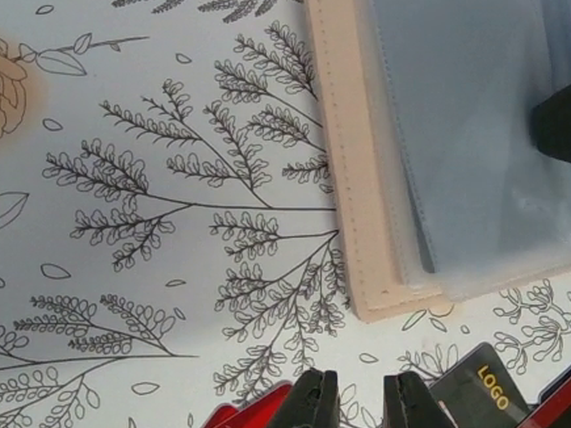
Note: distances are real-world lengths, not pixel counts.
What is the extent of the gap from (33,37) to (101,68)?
0.058 ft

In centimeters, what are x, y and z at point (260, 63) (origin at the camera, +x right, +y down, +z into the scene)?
(-0.7, -4.3, 16.2)

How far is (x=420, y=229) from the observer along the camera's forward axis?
165 millimetres

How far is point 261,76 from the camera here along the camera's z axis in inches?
6.38

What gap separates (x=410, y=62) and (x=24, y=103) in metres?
0.106

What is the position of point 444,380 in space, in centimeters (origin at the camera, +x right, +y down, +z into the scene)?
(4.8, 5.0, 16.7)

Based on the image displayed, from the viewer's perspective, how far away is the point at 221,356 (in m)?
0.156

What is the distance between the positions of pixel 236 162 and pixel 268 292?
0.037 m

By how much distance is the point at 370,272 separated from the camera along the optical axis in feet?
0.531

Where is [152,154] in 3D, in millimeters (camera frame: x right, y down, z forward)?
(-35, -16, 155)

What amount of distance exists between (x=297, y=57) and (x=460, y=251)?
0.075 metres

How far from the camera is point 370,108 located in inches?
6.50

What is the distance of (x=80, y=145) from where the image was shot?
0.152 meters

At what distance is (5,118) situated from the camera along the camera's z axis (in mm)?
149

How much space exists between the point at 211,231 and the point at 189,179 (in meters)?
0.015

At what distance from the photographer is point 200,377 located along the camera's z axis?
15.4 centimetres

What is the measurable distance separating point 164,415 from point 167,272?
1.44 inches

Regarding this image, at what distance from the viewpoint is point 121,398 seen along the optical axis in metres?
0.151

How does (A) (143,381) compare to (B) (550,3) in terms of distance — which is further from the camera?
(B) (550,3)

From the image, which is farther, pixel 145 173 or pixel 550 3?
pixel 550 3
